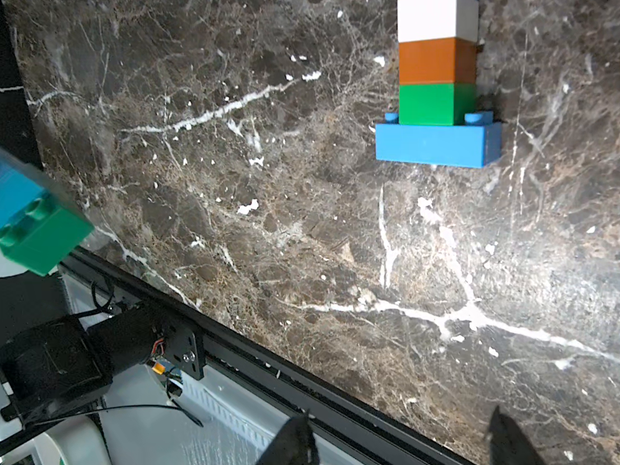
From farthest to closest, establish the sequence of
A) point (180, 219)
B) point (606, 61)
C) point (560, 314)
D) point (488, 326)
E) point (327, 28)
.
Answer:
point (180, 219) → point (327, 28) → point (488, 326) → point (560, 314) → point (606, 61)

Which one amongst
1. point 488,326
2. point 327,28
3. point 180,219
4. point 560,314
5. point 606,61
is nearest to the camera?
point 606,61

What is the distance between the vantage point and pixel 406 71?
186 millimetres

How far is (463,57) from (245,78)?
194mm

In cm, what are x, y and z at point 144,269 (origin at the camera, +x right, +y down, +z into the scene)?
(-20.0, 4.2, 54.1)

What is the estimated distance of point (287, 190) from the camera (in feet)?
1.053

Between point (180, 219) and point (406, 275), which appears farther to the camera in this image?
point (180, 219)

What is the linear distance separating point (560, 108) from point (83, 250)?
2.250 feet

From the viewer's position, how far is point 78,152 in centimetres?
57.3

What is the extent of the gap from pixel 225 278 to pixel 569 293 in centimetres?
32.6

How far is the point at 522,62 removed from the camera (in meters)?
0.172

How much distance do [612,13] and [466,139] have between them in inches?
3.28

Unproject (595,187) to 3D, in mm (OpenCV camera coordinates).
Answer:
(144, -21, 163)

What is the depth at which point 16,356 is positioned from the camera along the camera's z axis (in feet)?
1.478

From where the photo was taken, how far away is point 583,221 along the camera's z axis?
17.1cm

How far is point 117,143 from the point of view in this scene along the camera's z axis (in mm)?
492

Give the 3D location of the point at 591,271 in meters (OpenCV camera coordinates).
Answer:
(0.150, 0.020, 0.175)

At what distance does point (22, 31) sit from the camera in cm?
58.1

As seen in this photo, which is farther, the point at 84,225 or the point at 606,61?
the point at 84,225

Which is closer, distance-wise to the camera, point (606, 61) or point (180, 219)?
point (606, 61)

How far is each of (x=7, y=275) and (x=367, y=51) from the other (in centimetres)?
72.1

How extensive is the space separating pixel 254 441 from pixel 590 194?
1.426 feet

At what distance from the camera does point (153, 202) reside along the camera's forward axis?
47.6cm
